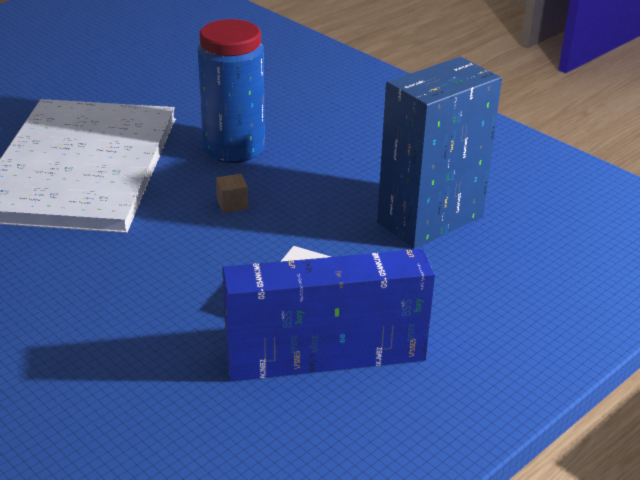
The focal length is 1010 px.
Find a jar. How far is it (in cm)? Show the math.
Location: (232, 90)
Edges: (230, 19), (232, 162)
Size in pixels = sqrt((232 - 230)^2 + (162 - 19)^2) = 143 px
Physical size ≈ 15.5 cm
Depth = focal length * physical size / size in pixels = 1010 * 15.5 / 143 = 109.5 cm
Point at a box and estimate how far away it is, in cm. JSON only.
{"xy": [436, 149], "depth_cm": 94.4}
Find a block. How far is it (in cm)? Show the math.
Location: (232, 193)
Edges: (229, 175), (234, 210)
Size in pixels = sqrt((234 - 229)^2 + (210 - 175)^2) = 35 px
Physical size ≈ 3.7 cm
Depth = focal length * physical size / size in pixels = 1010 * 3.7 / 35 = 106.8 cm
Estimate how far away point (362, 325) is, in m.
0.83
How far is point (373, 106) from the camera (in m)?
1.24
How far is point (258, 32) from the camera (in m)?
1.06
